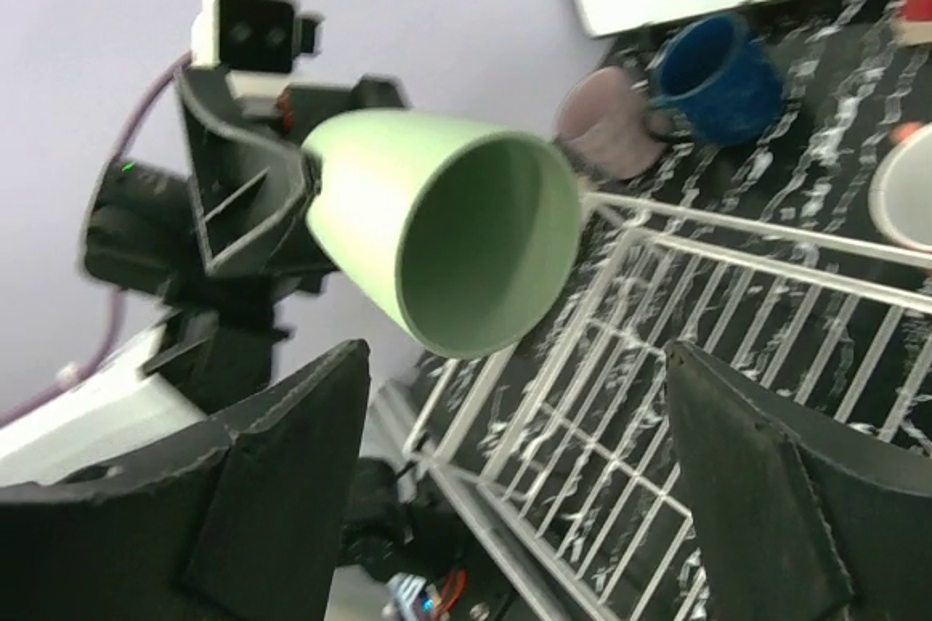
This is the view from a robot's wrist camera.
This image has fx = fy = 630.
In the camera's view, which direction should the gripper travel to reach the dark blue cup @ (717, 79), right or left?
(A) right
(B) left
(A)
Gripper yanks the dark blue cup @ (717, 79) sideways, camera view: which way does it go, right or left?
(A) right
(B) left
(B)
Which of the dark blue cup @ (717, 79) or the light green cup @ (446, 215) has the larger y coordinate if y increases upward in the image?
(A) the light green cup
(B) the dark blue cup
(B)
